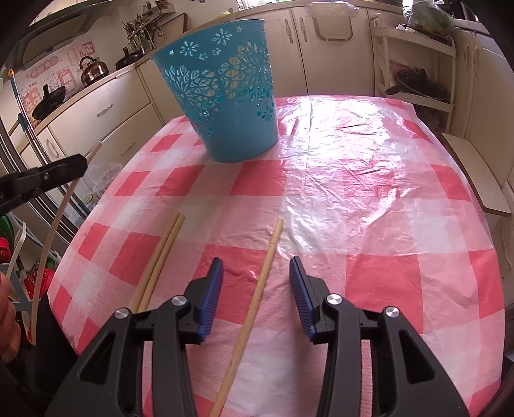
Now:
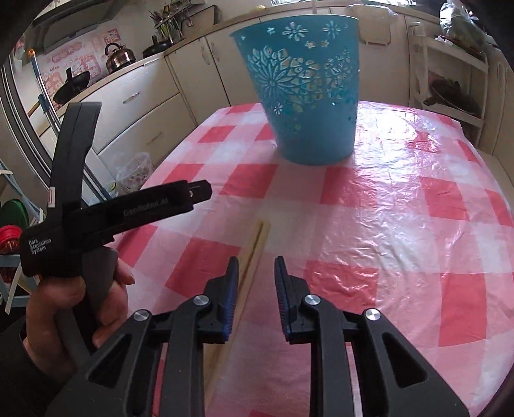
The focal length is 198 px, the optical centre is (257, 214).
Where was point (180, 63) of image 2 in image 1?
[150, 74]
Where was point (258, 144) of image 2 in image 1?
[195, 149]
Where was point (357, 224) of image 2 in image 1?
[257, 210]
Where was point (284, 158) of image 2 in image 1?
[211, 159]
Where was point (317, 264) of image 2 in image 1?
[213, 248]
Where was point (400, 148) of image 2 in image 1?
[327, 135]
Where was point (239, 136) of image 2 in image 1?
[183, 143]
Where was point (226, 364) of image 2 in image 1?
hidden
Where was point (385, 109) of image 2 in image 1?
[322, 101]
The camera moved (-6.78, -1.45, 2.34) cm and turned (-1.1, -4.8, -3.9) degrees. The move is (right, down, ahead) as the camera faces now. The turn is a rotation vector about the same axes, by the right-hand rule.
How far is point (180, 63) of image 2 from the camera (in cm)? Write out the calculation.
Same point in image 1: (150, 74)
Lens distortion: too large to triangulate
Depth ≈ 99.5 cm
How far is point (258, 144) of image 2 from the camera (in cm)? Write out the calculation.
Same point in image 1: (195, 149)
Lens distortion: too large to triangulate
Depth ≈ 26.9 cm
